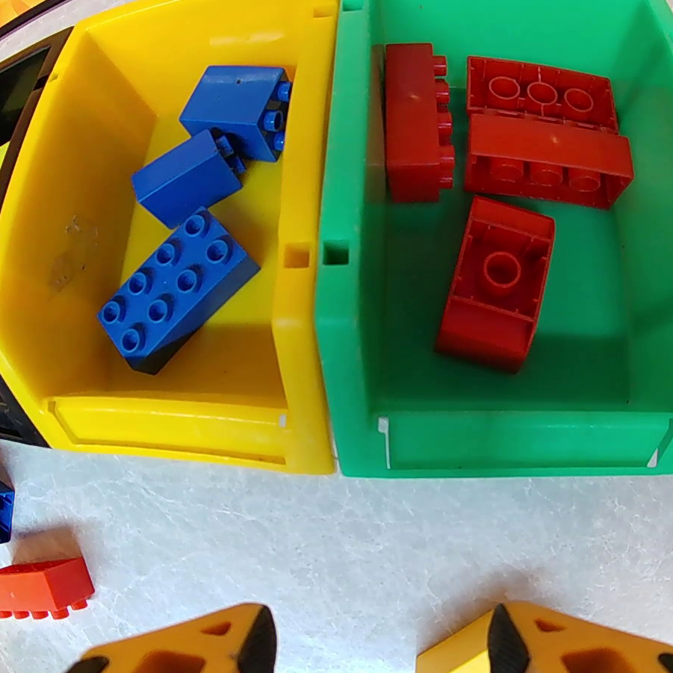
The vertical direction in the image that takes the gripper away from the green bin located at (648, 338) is down.
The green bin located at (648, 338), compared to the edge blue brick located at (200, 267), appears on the right side in the image.
